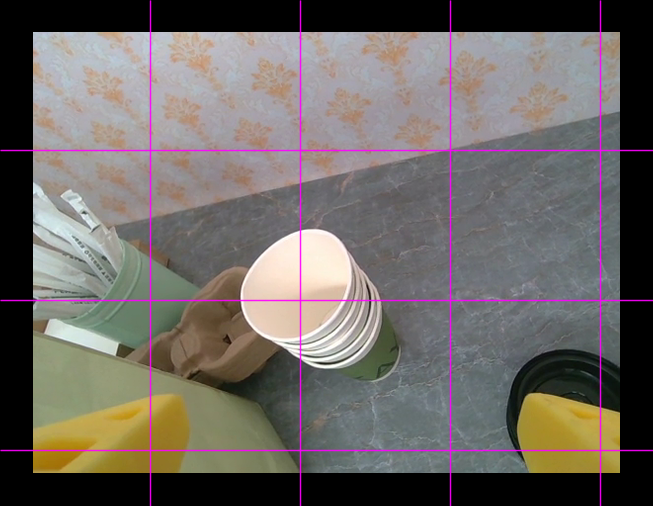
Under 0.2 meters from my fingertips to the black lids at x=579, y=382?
No.
